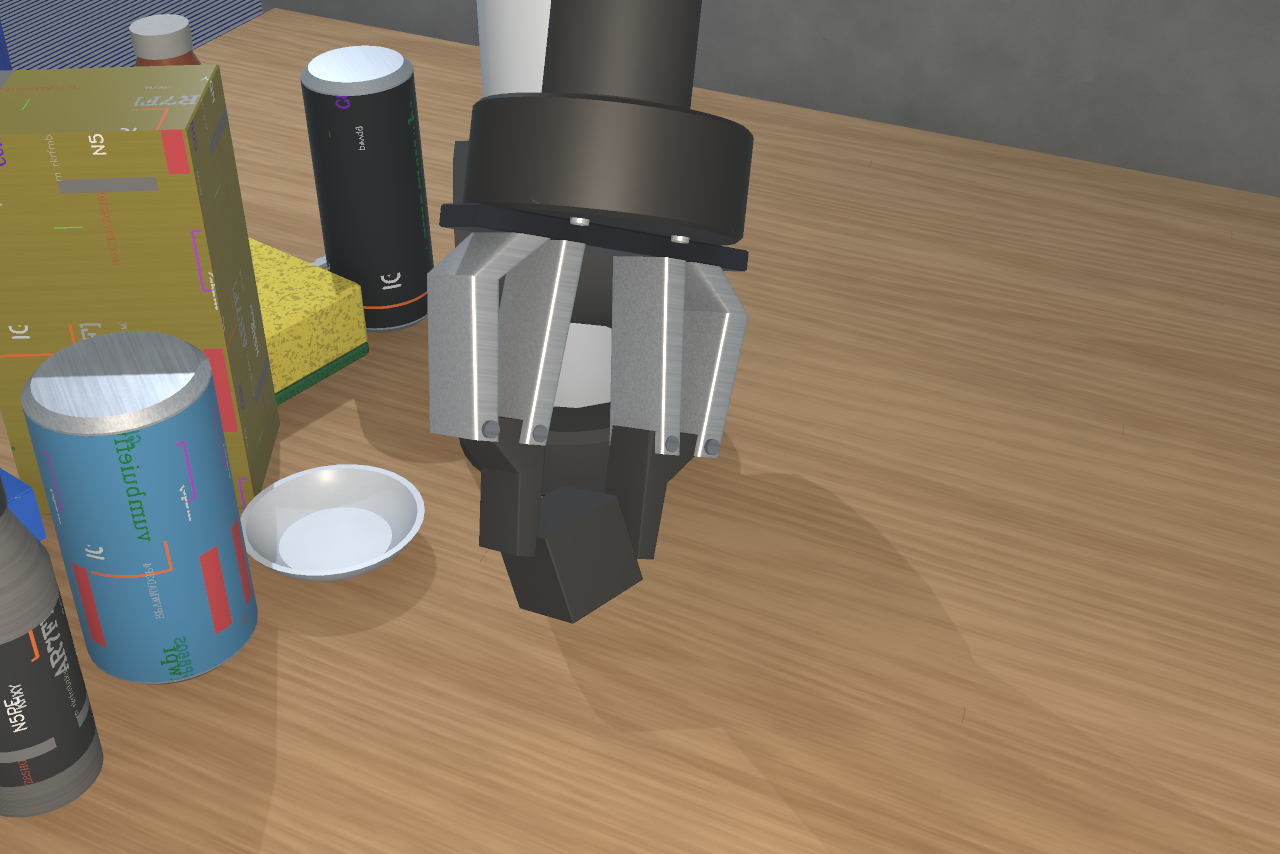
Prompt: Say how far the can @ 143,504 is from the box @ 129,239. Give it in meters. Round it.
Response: 0.12

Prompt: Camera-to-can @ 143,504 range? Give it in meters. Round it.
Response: 0.61

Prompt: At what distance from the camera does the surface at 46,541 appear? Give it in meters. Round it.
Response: 0.74

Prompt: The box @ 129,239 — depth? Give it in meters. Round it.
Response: 0.68

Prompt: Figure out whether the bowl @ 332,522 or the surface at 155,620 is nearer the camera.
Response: surface at 155,620

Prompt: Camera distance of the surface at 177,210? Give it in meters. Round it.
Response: 0.68

